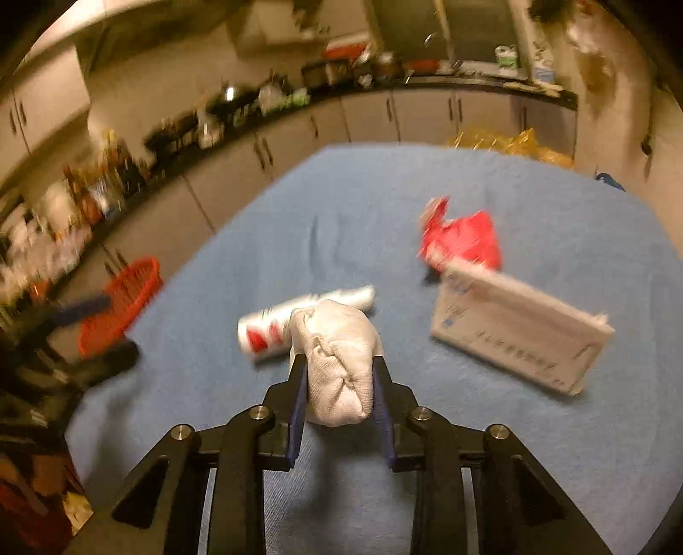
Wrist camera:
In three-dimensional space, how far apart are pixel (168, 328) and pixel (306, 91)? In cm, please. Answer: 178.3 cm
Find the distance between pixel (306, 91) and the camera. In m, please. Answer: 1.350 m
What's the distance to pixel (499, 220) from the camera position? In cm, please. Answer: 22.0 cm
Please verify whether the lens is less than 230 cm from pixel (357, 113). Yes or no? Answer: yes
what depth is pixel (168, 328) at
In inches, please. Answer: 8.9 in
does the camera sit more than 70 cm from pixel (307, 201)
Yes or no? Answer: no
